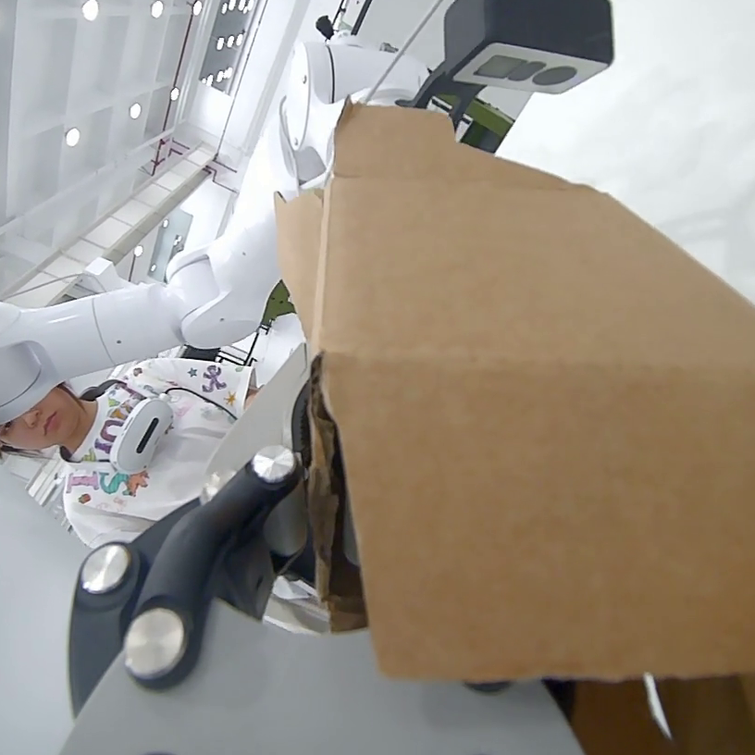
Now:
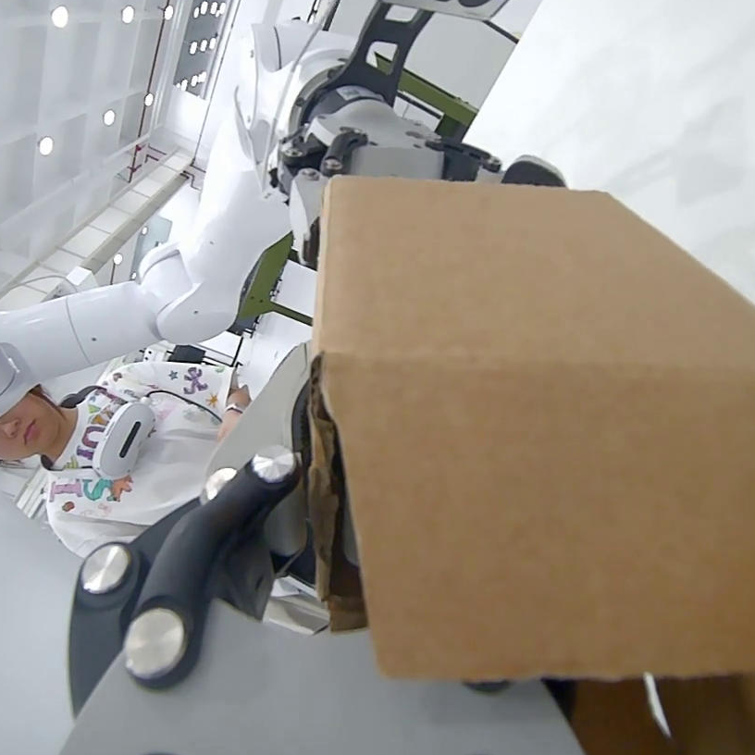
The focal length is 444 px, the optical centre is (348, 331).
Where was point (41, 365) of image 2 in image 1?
[65, 363]
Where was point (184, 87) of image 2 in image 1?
[210, 82]
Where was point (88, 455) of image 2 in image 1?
[106, 449]
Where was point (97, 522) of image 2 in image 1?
[112, 515]
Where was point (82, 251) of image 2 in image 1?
[104, 242]
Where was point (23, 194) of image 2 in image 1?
[49, 184]
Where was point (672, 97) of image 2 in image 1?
[722, 126]
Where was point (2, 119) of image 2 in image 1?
[31, 110]
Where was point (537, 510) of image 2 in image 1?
moved
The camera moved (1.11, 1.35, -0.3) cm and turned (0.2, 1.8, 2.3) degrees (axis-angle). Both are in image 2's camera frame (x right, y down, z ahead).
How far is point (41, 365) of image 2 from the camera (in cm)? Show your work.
In image 1: (65, 363)
Lens distortion: too large to triangulate
Estimated depth ≈ 50.6 cm
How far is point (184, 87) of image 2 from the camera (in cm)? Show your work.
In image 1: (210, 82)
Lens distortion: small
Without the rotation = (210, 82) rotated by (-0.2, -1.8, -2.3) degrees = (185, 87)
Parallax in x = 185 - 184 = 1 px, too small to triangulate
Estimated depth ≈ 596.0 cm
